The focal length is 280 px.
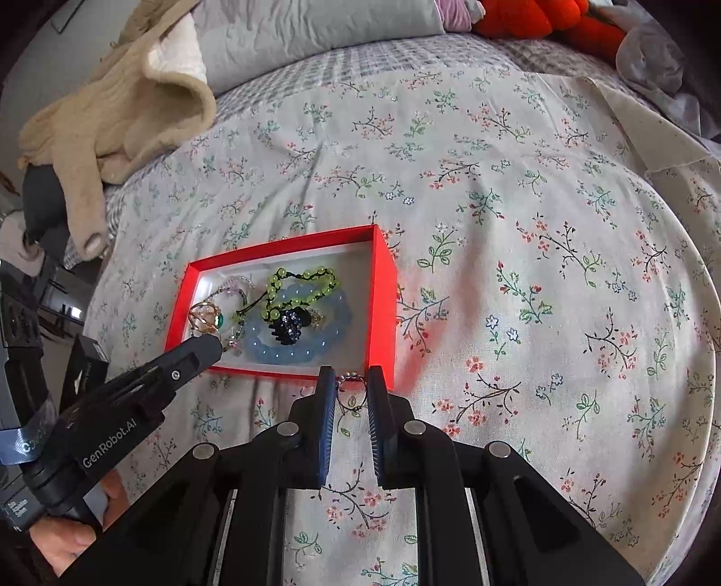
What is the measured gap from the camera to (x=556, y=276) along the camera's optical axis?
0.167 m

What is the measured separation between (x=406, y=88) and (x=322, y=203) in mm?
217

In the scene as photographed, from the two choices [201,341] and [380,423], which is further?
[201,341]

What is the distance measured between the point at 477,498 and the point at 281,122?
17.73 inches

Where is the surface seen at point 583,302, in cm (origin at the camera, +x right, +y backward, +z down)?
(17.1, -15.3, -0.2)

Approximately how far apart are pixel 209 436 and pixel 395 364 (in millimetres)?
183

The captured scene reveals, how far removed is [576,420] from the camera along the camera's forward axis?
0.128 m

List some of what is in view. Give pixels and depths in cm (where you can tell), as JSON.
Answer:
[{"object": "yellow-green bead bracelet", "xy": [297, 280]}, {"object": "small silver bead chain ring", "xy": [352, 392]}, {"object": "beige garment", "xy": [121, 112]}, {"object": "pale blue bead bracelet", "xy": [288, 354]}, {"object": "red box", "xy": [383, 288], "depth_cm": 16.5}]

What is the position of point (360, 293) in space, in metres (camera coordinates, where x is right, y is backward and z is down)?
(0.005, -0.165, -0.007)

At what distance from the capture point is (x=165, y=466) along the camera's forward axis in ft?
0.685

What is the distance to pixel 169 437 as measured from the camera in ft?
0.733

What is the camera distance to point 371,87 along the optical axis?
0.297m

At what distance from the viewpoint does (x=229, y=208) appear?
1.102ft

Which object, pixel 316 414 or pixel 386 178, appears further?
pixel 386 178

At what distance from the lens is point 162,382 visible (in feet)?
0.343

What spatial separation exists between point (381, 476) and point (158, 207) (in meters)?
0.614

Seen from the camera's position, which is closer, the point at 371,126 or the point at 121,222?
the point at 371,126

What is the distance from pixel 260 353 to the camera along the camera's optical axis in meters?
0.177
